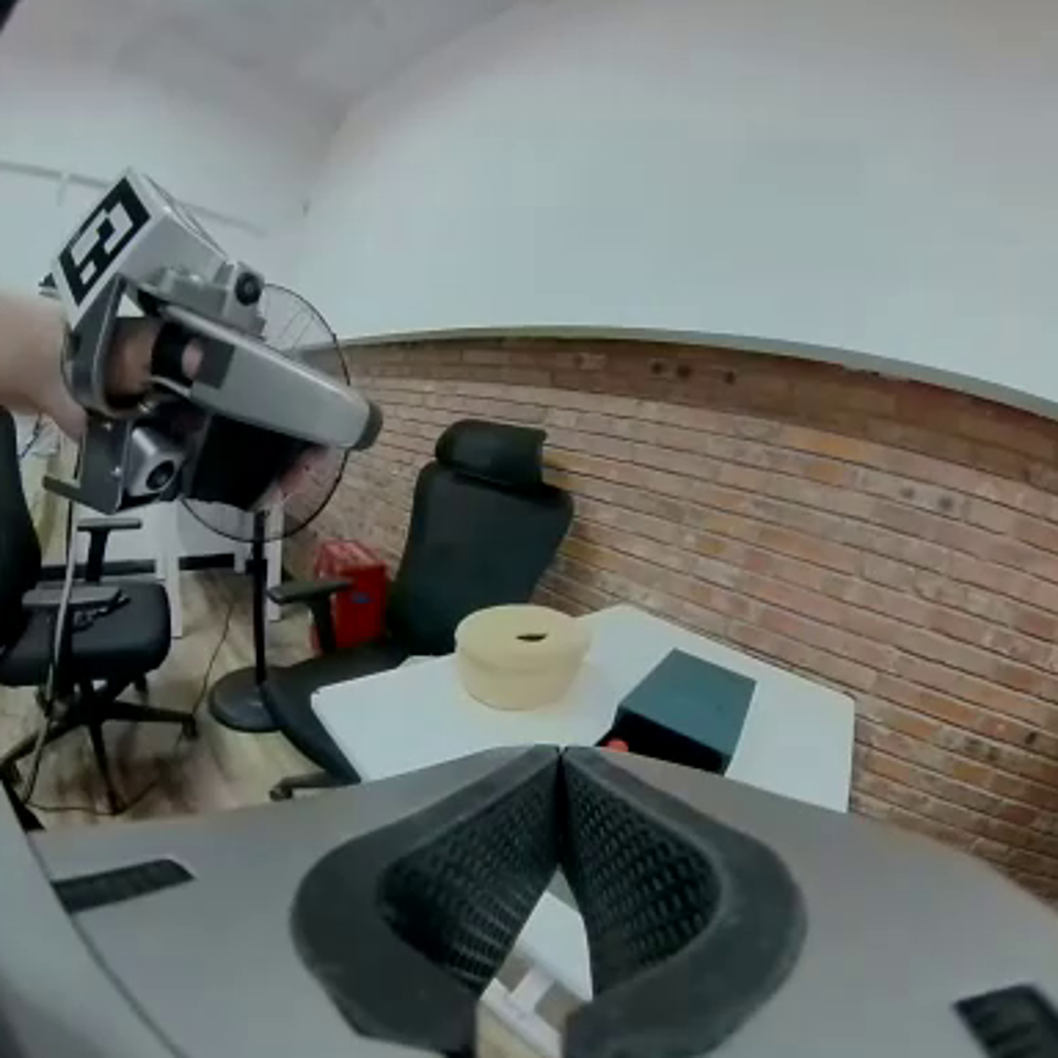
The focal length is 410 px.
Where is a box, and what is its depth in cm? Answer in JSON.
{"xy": [681, 706], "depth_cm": 53.3}
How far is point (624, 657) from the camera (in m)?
0.811
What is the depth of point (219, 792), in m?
0.976
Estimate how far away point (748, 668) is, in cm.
86.4
